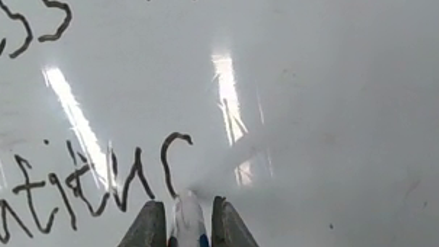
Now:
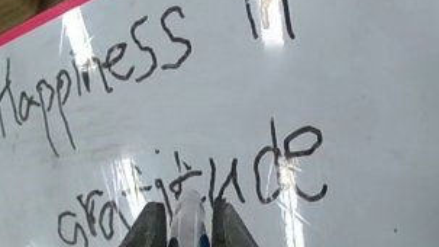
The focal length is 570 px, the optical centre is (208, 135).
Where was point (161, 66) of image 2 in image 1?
[37, 37]
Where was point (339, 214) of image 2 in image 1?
[265, 209]
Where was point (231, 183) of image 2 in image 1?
[136, 176]
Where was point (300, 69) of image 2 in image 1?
[206, 37]
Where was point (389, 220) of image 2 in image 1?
[319, 219]
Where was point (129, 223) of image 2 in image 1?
[22, 223]
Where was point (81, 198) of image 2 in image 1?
out of view
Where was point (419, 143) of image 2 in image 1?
[353, 127]
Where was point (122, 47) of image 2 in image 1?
out of view
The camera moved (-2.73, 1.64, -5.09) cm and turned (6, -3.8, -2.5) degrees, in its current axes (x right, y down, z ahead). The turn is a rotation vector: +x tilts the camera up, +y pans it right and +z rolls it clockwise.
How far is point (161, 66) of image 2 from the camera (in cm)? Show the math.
Match in image 1: (37, 37)
Lens distortion: small
Without the rotation = (37, 37) rotated by (-6, 3.8, 2.5) degrees = (82, 92)
Shift in x = 82 - 161 = -79 px
Pixels from centre = 82 - 208 = -126 px
Depth = (focal length * move right - pixels from centre * move ahead) / shift = (570 * (-2.73) - (-126) * (-5.09)) / (-79) = (-1556.1 - 641.34) / (-79) = -2197.44 / (-79) = 27.8 cm
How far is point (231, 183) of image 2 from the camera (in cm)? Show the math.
Match in image 1: (136, 176)
Lens distortion: small
Without the rotation = (136, 176) rotated by (-6, 3.8, 2.5) degrees = (170, 234)
Shift in x = 170 - 231 = -61 px
Pixels from centre = 170 - 208 = -38 px
Depth = (focal length * move right - pixels from centre * move ahead) / shift = (570 * (-2.73) - (-38) * (-5.09)) / (-61) = (-1556.1 - 193.42) / (-61) = -1749.52 / (-61) = 28.7 cm
